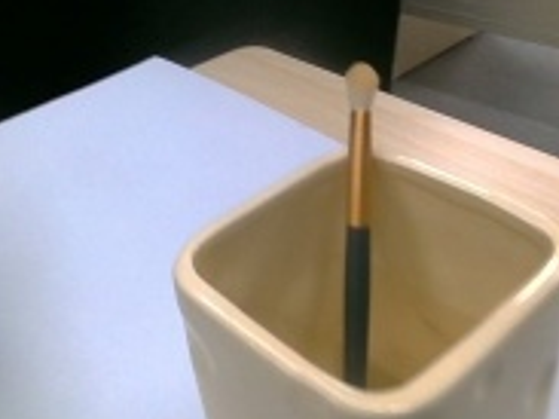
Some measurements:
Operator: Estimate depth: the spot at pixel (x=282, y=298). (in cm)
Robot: Roughly 21.7 cm from the viewpoint.
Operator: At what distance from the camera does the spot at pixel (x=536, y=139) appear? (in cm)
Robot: Roughly 157.7 cm from the viewpoint.
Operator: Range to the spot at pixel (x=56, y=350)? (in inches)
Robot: The depth is 12.0 in.
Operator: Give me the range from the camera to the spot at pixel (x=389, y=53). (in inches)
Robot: Somewhere near 53.4 in.
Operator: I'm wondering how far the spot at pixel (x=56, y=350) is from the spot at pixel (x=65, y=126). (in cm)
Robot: Somewhere around 23.1 cm.
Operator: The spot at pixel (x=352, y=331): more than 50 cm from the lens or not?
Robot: Nope.
